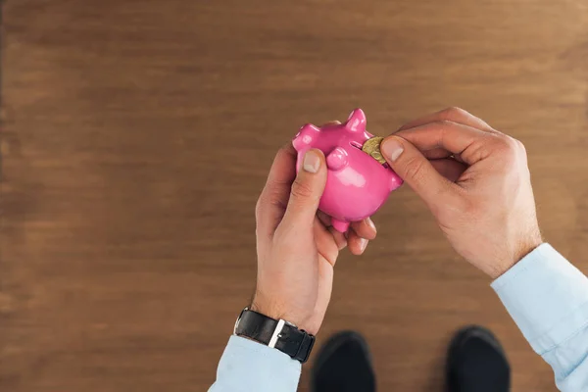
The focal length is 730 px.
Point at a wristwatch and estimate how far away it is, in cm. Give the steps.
Pixel: (274, 334)
Edges: (237, 318), (312, 349)
Size in the image = sqrt((312 - 237)**2 + (349 - 318)**2) = 81 px
Physical size ~ 6.8 cm
Distance = focal length * physical size / size in the image = 730 * 6.8 / 81 = 61.3 cm
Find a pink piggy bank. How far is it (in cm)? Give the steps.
Pixel: (348, 170)
Edges: (328, 125), (367, 216)
Size in the image = sqrt((367 - 328)**2 + (216 - 125)**2) = 99 px
Physical size ~ 8.0 cm
Distance = focal length * physical size / size in the image = 730 * 8.0 / 99 = 59.0 cm
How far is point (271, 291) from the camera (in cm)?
62.3
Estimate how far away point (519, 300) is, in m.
0.613
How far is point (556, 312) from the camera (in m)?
0.605
